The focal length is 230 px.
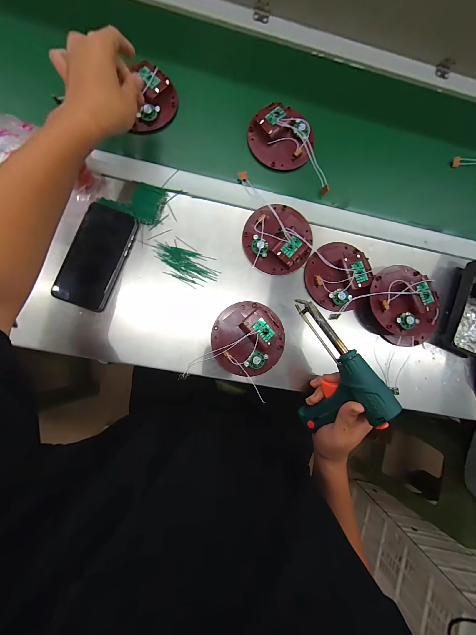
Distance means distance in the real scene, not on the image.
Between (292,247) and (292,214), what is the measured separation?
70mm

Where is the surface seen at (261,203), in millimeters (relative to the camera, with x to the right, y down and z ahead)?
(42, -203, 405)

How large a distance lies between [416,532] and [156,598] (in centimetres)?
106.6

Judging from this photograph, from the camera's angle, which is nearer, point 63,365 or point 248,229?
point 248,229

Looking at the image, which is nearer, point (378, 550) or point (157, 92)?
point (157, 92)

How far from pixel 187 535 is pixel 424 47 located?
145.6 cm

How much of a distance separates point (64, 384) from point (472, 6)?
1.748 m

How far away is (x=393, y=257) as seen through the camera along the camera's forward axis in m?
0.437

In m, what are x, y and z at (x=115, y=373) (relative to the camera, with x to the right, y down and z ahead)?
(-0.526, 0.239, 0.978)

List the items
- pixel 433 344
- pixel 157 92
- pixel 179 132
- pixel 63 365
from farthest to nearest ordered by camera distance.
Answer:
pixel 63 365 → pixel 179 132 → pixel 433 344 → pixel 157 92

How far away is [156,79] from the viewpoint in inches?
15.01

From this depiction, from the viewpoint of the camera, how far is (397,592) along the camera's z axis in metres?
0.771

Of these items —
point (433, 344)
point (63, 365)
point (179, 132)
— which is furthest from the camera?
point (63, 365)

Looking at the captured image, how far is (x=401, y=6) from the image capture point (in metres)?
0.769

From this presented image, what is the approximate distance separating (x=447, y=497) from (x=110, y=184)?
1.232 m

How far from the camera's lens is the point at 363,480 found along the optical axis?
3.526ft

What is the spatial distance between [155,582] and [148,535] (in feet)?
0.147

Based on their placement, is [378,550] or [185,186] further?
[378,550]

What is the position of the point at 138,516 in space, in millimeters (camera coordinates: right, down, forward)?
(-122, 245, 281)

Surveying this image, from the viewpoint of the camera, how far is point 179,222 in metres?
0.394

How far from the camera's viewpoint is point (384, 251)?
0.426 metres

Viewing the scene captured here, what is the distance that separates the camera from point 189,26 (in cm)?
44.2

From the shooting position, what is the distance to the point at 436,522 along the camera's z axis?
750 mm
